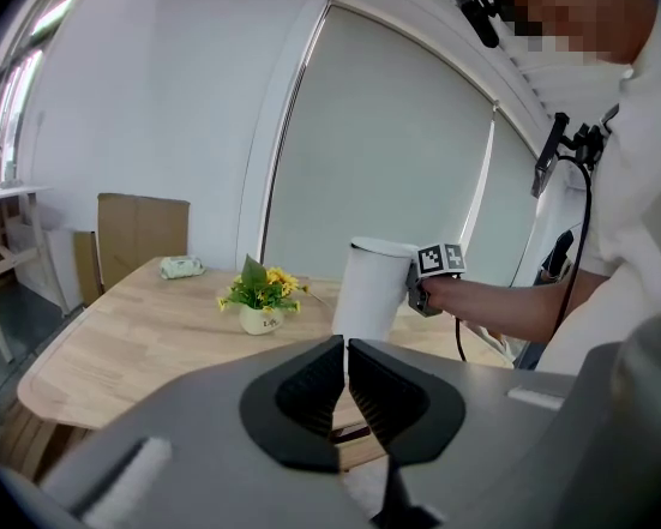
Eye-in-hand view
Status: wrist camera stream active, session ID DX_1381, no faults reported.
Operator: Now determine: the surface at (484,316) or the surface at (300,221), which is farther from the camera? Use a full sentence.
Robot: Between the surface at (300,221) and the surface at (484,316), the one that lies farther from the camera is the surface at (300,221).
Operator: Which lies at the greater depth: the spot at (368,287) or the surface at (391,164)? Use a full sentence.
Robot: Between the spot at (368,287) and the surface at (391,164), the more distant from the lens is the surface at (391,164).
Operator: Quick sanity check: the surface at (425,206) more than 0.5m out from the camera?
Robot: Yes
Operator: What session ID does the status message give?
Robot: DX_1381
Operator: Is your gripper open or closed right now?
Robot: Closed, or very nearly so.
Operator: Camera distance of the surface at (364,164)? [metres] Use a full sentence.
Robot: Seen from the camera, the surface at (364,164) lies at a depth of 1.001m.
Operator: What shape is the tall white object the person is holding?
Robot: It is roughly cylindrical.
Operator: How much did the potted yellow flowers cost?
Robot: Can't tell from the photo.
